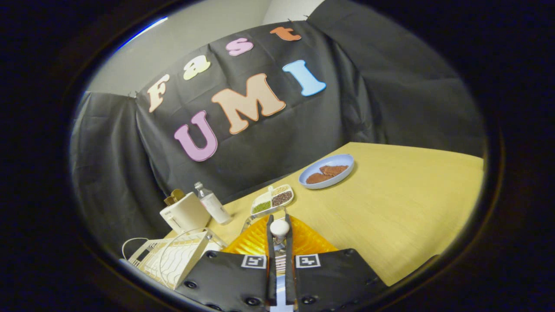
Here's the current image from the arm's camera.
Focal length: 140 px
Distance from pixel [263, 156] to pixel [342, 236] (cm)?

Around 65.4cm.

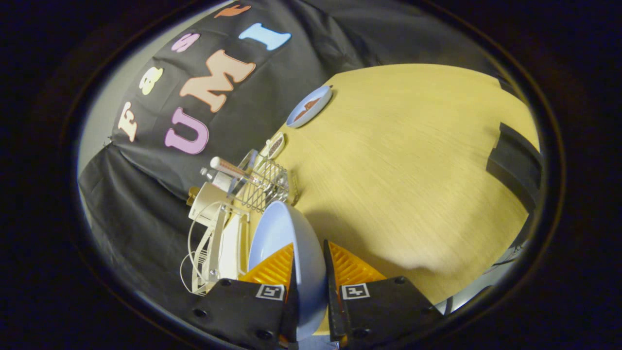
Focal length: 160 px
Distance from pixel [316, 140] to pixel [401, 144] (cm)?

Around 20.9cm.

